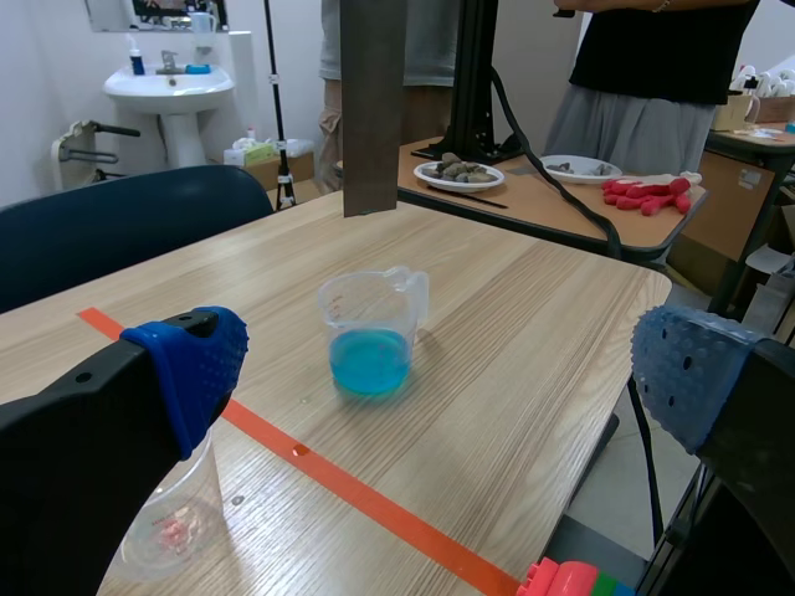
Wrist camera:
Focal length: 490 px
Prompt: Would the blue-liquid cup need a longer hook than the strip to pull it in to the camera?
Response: yes

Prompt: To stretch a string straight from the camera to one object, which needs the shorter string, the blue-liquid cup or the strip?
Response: the strip

